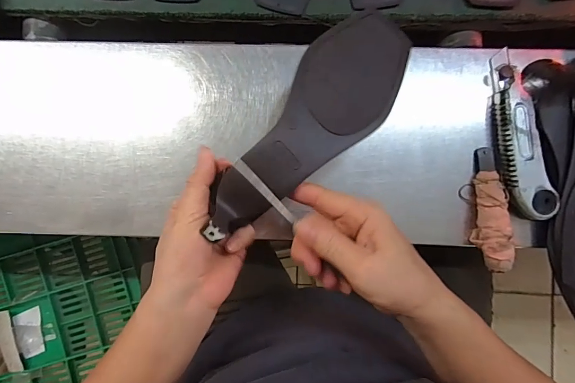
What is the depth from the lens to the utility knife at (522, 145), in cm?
34.4
